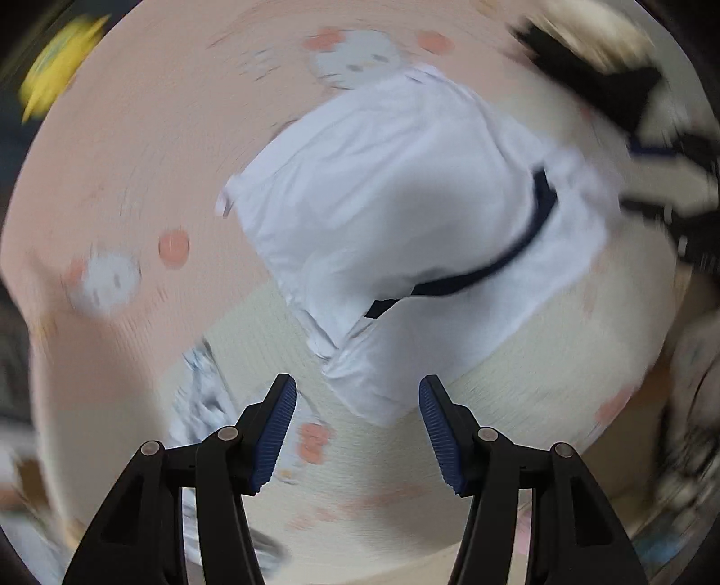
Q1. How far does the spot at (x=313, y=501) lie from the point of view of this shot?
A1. 22.9 centimetres

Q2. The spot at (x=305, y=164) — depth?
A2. 32.2 centimetres

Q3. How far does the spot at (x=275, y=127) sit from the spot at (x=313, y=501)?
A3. 47.0 centimetres

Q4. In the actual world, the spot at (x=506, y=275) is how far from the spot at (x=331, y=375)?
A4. 17.8 centimetres

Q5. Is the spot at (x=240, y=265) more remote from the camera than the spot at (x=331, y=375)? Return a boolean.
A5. True

